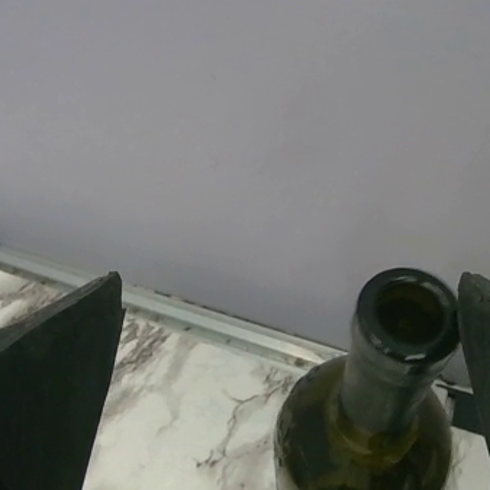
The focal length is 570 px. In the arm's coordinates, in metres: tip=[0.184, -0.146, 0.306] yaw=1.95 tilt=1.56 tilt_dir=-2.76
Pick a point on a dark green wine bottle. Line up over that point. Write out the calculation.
Dark green wine bottle: pixel (361, 437)
Where the gripper would land: (296, 408)
Error right in the picture ≈ 0.022 m
Error up in the picture ≈ -0.017 m
Picture right, in the arm's axes = (cos(yaw), sin(yaw)) = (cos(1.95), sin(1.95)) = (-0.370, 0.929)
Picture up, in the arm's axes = (-sin(yaw), cos(yaw)) = (-0.929, -0.370)
Move = error right × picture right + error up × picture up = 0.022 × (-0.370, 0.929) + (-0.017) × (-0.929, -0.370) = (0.008, 0.027) m
Target = tip + move = (0.184, -0.146) + (0.008, 0.027) = (0.192, -0.119) m
Distance to move = √(0.008² + 0.027²) = 0.028 m
Lined up already (within 0.02 m)? 0.028 ≥ 0.02, so no
